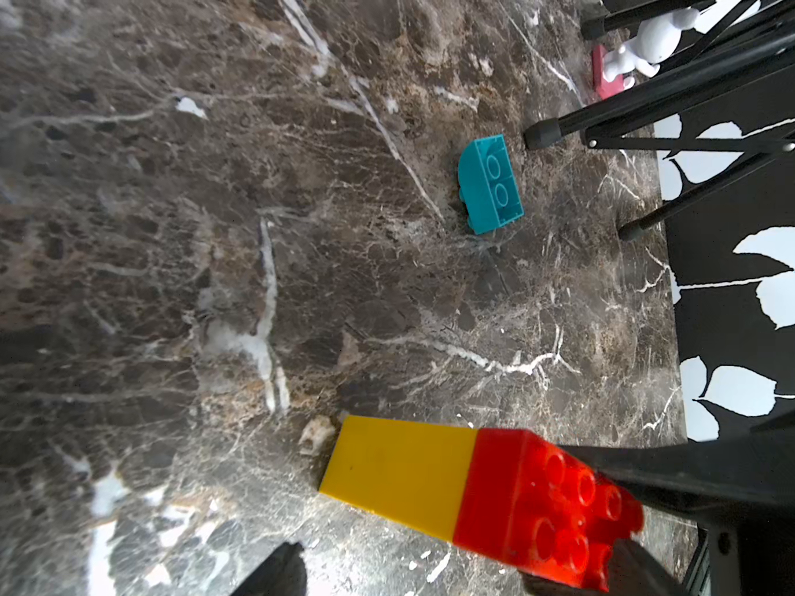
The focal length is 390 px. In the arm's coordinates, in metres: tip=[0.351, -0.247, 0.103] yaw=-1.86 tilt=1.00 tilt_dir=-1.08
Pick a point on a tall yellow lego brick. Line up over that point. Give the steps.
Tall yellow lego brick: pixel (397, 471)
Going straight down, the gripper lands at: (289, 502)
Gap right in the image: about 0.016 m
Gap up in the image: about 0.014 m
Image right, in the arm's axes = (cos(yaw), sin(yaw)) = (cos(-1.86), sin(-1.86)) = (-0.285, -0.958)
Image up, in the arm's axes = (-sin(yaw), cos(yaw)) = (0.958, -0.285)
Move = gap right * image right + gap up * image up = 0.016 * (-0.285, -0.958) + 0.014 * (0.958, -0.285) = (0.009, -0.019) m
New position = tip + move = (0.351, -0.247) + (0.009, -0.019) = (0.360, -0.266) m
Length of the move = sqrt(0.009^2 + (-0.019)^2) = 0.021 m
Already lined up (within 0.02 m)? 0.021 >= 0.02, so no
